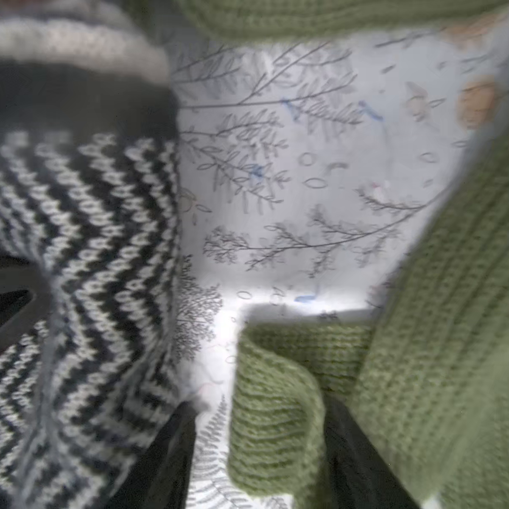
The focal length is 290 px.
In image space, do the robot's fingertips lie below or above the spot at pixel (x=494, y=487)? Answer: above
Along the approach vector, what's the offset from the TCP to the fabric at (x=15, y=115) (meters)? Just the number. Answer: 0.013
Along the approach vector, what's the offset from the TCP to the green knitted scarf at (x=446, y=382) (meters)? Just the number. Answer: 0.032
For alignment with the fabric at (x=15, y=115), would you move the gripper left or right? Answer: left
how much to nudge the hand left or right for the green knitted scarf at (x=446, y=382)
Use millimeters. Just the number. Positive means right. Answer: 86
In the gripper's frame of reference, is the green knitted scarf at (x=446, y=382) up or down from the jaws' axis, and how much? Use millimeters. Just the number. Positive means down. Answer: 21
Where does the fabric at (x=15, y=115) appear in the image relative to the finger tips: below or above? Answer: above
